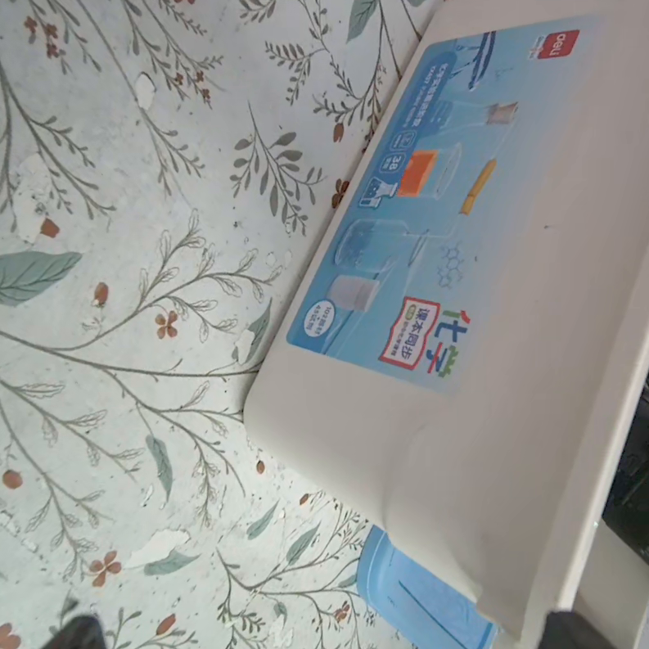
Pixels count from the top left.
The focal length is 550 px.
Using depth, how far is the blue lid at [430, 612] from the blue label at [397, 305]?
approximately 34.9 centimeters
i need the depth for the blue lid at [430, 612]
approximately 48.5 centimeters
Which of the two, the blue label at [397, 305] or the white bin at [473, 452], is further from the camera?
the blue label
